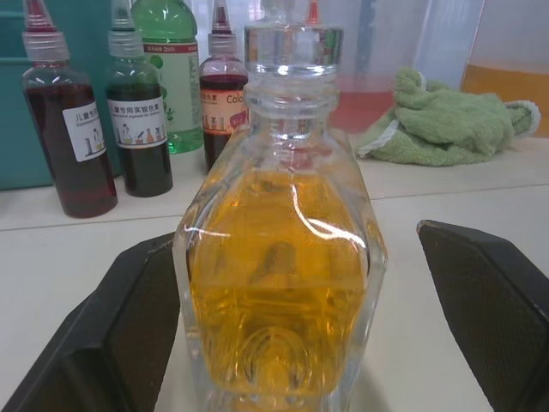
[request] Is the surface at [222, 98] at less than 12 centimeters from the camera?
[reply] nope
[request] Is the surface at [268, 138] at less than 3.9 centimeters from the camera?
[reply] nope
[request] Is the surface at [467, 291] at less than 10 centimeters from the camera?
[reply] yep
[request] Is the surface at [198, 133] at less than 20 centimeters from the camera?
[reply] nope
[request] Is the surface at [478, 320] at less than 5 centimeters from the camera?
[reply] nope
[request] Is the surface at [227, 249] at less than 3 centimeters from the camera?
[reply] nope
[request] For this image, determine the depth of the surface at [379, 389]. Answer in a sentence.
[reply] The depth at the surface at [379, 389] is 13.2 centimeters.
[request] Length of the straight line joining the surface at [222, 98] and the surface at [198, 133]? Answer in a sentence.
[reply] As the crow flies, the surface at [222, 98] to the surface at [198, 133] is 10.4 centimeters.
